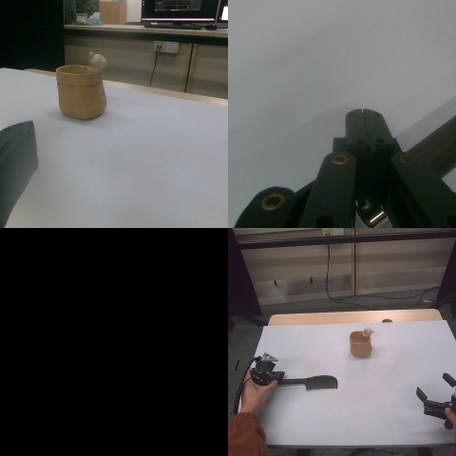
Prompt: Which is nearer in depth, the surface at x=50, y=162 or the pot at pixel x=81, y=91?
(a) the surface at x=50, y=162 (b) the pot at pixel x=81, y=91
Response: a

Prompt: Which is nearer in depth, the surface at x=25, y=12 or the surface at x=92, y=36?
(a) the surface at x=92, y=36 (b) the surface at x=25, y=12
Response: b

Prompt: Which is nearer in depth, the surface at x=189, y=190 or the surface at x=112, y=44?
(a) the surface at x=112, y=44 (b) the surface at x=189, y=190
Response: b

Prompt: Which is nearer in depth, the surface at x=43, y=76 or the surface at x=186, y=158?
(a) the surface at x=186, y=158 (b) the surface at x=43, y=76
Response: a

Prompt: How far is the surface at x=186, y=158 located from the pot at pixel x=81, y=91?
(a) 18 cm (b) 10 cm
Response: a

Prompt: How far is the surface at x=189, y=190 to the surface at x=112, y=44?
(a) 81 cm (b) 151 cm (c) 281 cm (d) 523 cm
Response: b

Prompt: I need the actual distance from the surface at x=25, y=12 to the surface at x=50, y=162, not the on-screen one.
(a) 62 cm (b) 208 cm (c) 113 cm
Response: c

